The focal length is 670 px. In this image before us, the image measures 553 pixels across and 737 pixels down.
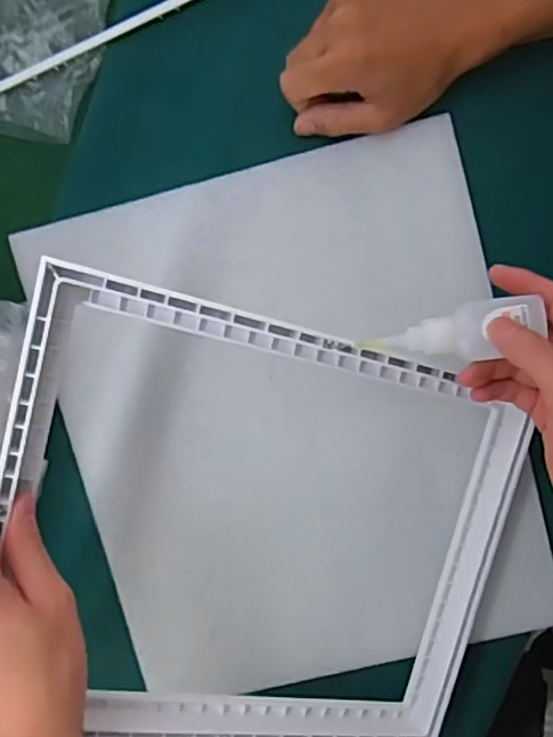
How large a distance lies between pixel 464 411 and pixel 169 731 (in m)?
0.287

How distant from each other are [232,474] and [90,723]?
0.187 m

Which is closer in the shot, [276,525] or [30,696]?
[30,696]

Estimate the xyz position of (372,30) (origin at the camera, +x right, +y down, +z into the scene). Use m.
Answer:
(0.060, -0.206, 0.428)

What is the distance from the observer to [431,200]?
0.465 meters

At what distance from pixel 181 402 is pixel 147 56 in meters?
0.243

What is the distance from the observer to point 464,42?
43.1 cm

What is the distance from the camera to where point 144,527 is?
1.642ft

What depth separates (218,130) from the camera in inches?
19.80

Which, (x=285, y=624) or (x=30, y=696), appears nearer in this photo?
(x=30, y=696)

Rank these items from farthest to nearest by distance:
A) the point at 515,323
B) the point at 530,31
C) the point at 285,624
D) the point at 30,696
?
the point at 285,624
the point at 530,31
the point at 515,323
the point at 30,696

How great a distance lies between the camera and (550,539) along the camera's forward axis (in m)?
0.465

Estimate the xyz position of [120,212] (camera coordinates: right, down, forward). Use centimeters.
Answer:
(-10.9, -10.8, 49.4)

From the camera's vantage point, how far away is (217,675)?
49.6cm

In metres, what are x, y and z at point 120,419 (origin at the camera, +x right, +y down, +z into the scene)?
(-0.114, 0.039, 0.500)

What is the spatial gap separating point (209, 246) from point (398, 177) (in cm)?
14.1

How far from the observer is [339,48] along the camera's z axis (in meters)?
0.433

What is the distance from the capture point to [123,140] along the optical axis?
507 mm

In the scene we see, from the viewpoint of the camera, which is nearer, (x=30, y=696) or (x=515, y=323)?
(x=30, y=696)

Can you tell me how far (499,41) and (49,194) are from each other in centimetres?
32.6

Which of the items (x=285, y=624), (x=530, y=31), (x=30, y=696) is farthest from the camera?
(x=285, y=624)

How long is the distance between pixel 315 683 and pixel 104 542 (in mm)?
193

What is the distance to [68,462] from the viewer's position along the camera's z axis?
1.668ft
